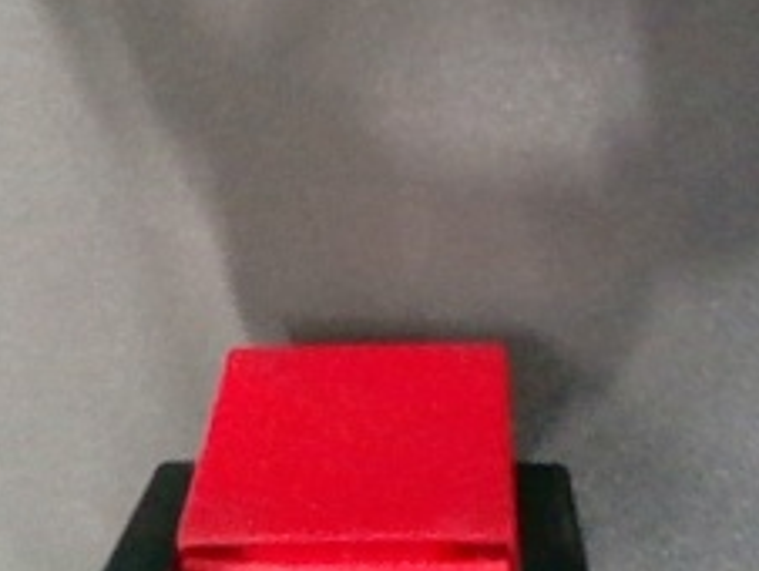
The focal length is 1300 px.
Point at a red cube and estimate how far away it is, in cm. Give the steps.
Location: (347, 532)
Edge pixels: (183, 560), (518, 560)
Span in pixels = 518 - 183 = 335 px
Real span ≈ 3.4 cm
Depth = focal length · real span / span in pixels = 1300 · 3.4 / 335 = 13.2 cm
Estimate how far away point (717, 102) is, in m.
0.143
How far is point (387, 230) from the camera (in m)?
0.157
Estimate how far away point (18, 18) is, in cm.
14.8
